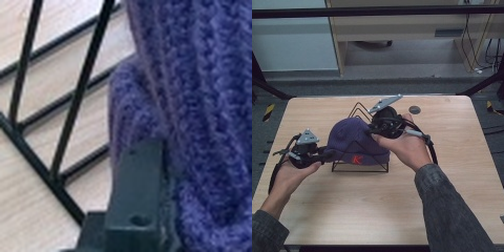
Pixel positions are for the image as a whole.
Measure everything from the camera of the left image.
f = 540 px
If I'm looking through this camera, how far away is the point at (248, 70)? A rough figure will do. Maybe 8 cm.
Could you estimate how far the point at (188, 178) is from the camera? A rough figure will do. It's roughly 9 cm from the lens.
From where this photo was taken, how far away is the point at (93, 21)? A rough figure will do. Maybe 26 cm.
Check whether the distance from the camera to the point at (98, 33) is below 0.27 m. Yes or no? yes
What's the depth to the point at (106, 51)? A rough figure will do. Its depth is about 26 cm.
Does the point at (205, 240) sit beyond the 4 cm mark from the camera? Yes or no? yes
